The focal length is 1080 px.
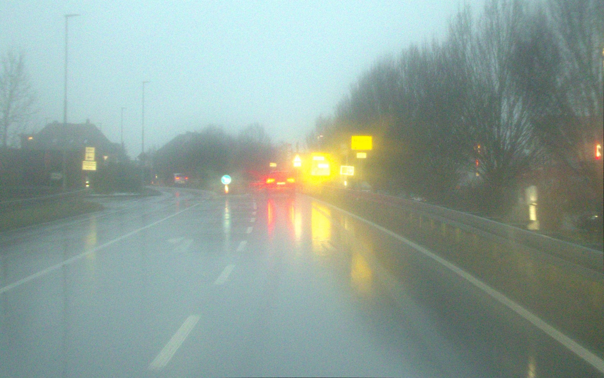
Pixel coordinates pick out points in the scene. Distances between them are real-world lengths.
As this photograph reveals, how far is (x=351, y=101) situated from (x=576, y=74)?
26683 millimetres

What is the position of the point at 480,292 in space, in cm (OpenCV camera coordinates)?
(226, 134, 1353)

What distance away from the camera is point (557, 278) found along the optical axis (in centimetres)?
1349

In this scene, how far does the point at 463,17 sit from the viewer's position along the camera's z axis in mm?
33511

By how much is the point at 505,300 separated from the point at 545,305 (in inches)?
19.4

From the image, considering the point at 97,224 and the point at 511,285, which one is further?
the point at 97,224

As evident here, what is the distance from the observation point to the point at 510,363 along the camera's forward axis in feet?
44.6

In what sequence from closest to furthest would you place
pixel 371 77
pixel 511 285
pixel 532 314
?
pixel 532 314
pixel 511 285
pixel 371 77

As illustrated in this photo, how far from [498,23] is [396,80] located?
11085 mm

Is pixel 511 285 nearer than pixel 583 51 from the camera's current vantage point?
Yes

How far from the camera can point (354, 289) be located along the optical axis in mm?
48379

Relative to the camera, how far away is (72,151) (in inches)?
2794

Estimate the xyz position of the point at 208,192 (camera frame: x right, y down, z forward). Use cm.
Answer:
(-589, 50, 6952)

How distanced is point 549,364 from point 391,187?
115 ft

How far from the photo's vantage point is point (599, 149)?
2300cm

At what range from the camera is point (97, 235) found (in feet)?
234

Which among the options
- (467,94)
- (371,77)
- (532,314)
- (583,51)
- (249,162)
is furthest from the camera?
(249,162)

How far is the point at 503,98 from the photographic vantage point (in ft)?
106

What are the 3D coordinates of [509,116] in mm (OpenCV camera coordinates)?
(6134, -2011, 31578)

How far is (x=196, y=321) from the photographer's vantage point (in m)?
10.6

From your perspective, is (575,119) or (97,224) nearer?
(575,119)

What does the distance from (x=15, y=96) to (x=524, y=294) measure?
3647 cm

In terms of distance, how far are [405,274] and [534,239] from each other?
116 ft
